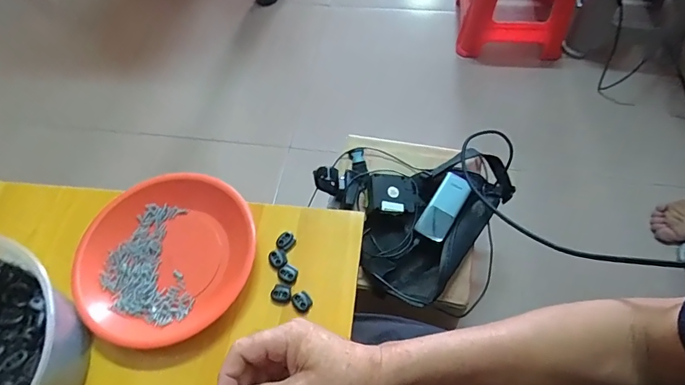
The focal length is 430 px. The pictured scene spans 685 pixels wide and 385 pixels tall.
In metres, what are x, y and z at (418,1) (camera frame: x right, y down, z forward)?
(0.410, -1.025, 2.311)

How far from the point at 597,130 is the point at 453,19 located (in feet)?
1.87

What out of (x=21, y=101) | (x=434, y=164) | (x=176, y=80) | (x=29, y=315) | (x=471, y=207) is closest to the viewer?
(x=29, y=315)

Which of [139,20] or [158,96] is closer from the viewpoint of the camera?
[139,20]

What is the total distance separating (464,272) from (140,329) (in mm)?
525

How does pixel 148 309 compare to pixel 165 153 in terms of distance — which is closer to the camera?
pixel 148 309

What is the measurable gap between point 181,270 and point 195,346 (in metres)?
0.09

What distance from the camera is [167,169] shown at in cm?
130.7

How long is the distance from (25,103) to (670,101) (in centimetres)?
230.5

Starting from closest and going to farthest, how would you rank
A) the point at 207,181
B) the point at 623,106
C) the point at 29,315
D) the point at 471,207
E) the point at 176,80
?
the point at 29,315 < the point at 207,181 < the point at 471,207 < the point at 623,106 < the point at 176,80

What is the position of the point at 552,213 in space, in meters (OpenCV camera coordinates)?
(0.656, 0.067, 1.347)

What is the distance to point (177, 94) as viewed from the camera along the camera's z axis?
6.748 feet

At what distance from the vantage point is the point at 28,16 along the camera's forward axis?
1.71 meters

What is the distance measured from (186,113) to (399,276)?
5.568 feet

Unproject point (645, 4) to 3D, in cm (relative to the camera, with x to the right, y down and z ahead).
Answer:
(110.0, -68.5, 156.5)

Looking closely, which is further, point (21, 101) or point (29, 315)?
point (21, 101)

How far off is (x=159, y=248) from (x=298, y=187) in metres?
0.81

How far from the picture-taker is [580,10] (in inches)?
51.62

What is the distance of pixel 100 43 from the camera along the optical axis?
6.054 feet

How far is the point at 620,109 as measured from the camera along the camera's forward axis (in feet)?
4.17

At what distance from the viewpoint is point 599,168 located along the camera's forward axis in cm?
129.0

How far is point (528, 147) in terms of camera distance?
1.31 meters

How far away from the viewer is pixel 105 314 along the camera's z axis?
1.454ft
